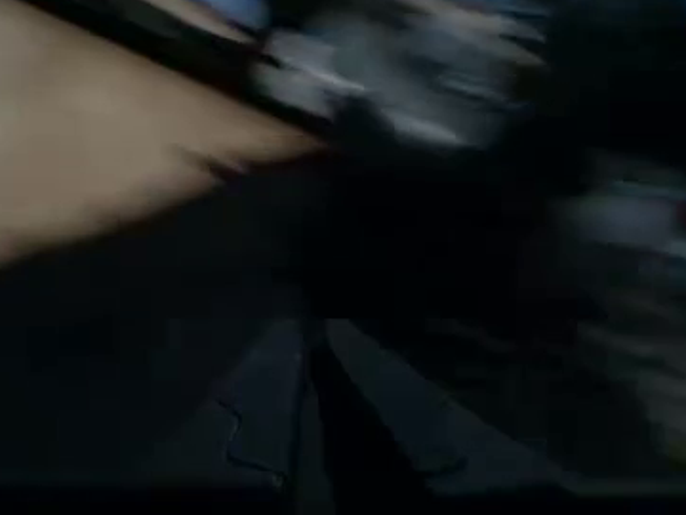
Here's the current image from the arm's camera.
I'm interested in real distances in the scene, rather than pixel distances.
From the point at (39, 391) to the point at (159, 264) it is 11.9cm.
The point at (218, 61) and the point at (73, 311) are 33.6cm apart.
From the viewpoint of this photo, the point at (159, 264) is 37.0cm away.
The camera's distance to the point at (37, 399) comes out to 26.6cm.
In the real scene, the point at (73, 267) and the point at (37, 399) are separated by 8.6cm, point to point.
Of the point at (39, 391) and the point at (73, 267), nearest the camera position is the point at (39, 391).
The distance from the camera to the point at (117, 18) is 50.8cm.
